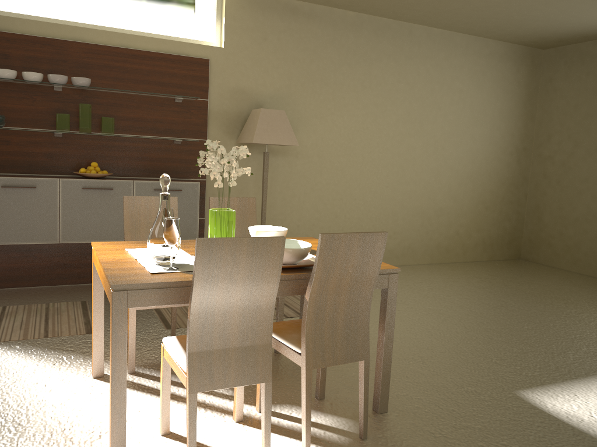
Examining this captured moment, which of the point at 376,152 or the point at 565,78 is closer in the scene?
the point at 376,152

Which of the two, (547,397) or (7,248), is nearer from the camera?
(547,397)

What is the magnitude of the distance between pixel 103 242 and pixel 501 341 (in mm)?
2986

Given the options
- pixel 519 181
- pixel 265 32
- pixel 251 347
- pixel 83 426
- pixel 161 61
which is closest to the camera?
pixel 251 347

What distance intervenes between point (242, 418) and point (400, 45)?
16.4 ft

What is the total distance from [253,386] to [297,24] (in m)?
4.06

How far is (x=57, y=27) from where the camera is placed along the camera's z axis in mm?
4612

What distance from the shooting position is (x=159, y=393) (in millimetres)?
2848

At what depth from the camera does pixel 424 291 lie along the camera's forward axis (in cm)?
540

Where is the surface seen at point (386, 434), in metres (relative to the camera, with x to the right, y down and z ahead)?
(0.43, 1.04, 2.54)

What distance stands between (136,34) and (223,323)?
3902 millimetres

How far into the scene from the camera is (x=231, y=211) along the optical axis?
2.66m

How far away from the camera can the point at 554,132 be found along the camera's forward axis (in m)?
7.09

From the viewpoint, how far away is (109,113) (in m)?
4.86

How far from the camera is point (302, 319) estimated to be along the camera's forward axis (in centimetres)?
232

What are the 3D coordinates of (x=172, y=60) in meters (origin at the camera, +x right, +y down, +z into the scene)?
(-1.23, -1.59, 5.05)

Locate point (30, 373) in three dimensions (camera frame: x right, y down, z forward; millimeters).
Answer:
(-1560, 872, 3004)

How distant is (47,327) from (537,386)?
11.0 feet

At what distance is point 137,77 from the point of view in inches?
194

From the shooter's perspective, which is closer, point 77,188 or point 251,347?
point 251,347

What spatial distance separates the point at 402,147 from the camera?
642 cm

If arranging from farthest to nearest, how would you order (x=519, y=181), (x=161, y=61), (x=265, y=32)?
1. (x=519, y=181)
2. (x=265, y=32)
3. (x=161, y=61)

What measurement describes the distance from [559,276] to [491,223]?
1.14 meters
